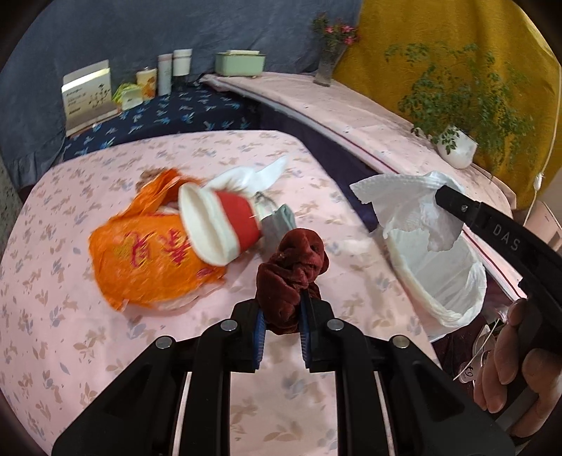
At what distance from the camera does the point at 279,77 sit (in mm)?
844

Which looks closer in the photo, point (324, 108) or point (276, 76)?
point (324, 108)

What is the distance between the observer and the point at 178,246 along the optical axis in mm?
179

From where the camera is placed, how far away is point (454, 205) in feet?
0.40

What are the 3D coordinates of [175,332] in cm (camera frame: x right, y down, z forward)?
(-10.1, 9.9, 17.0)

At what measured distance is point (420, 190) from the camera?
0.14 meters

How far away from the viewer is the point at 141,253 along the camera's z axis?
15.7cm

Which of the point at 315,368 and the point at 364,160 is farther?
the point at 364,160

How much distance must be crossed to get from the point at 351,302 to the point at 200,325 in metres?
0.16

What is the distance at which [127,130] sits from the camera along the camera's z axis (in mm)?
455

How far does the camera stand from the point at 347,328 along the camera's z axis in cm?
7.3

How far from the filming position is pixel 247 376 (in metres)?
0.16

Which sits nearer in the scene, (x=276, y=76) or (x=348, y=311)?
(x=348, y=311)

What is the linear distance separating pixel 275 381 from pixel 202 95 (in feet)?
3.02

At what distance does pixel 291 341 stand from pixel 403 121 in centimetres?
101.4

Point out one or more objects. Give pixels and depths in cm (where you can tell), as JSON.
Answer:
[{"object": "counter", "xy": [70, 333]}, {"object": "squashy dark red velvet scrunchie", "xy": [292, 263], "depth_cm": 10.3}]

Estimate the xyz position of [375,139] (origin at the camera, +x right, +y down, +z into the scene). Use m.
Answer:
(0.234, -0.222, 0.473)

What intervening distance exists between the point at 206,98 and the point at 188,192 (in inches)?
27.69
